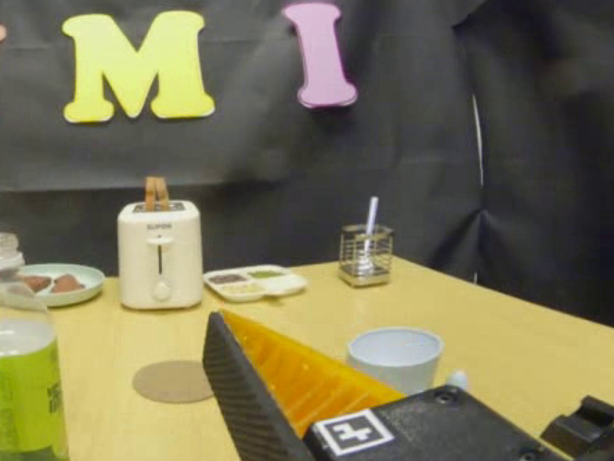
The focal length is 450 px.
The photo places the surface at 351,58 at a depth of 104.9 cm.
The photo places the surface at 332,173 at a depth of 106.6 cm.
The photo places the surface at 143,101 at a depth of 87.4 cm.
The photo places the surface at 439,147 at a depth of 117.0 cm.
The photo places the surface at 298,219 at a depth of 104.5 cm.
